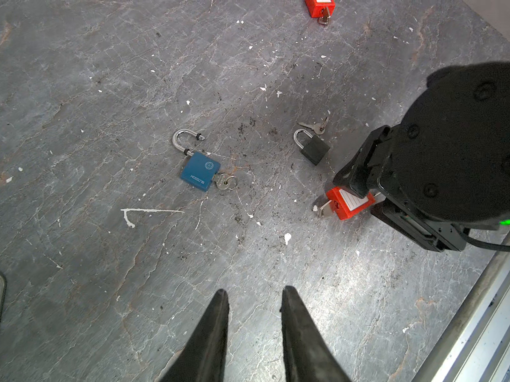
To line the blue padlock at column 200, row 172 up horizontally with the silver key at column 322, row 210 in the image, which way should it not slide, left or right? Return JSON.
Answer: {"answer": "left"}
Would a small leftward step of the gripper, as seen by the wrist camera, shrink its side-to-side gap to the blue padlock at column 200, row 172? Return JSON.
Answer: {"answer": "yes"}
